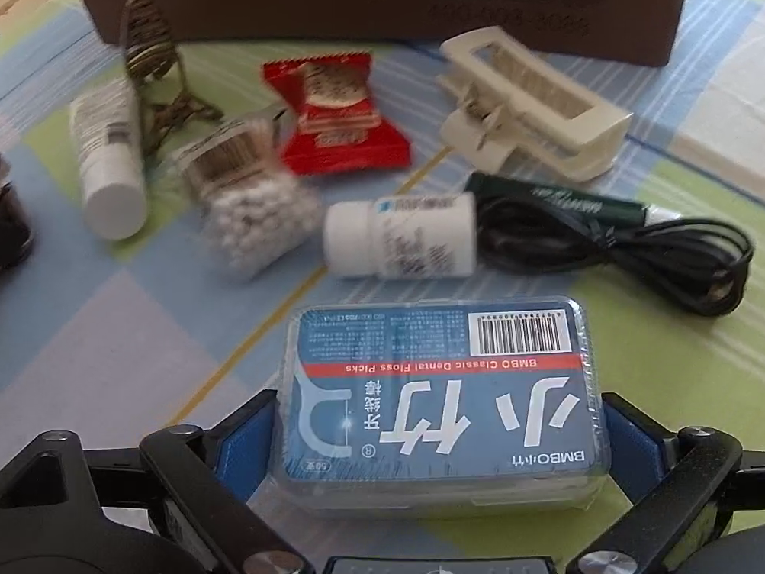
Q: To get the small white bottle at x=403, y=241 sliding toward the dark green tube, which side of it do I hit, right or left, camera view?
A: Left.
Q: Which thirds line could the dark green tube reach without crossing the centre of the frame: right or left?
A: Right.
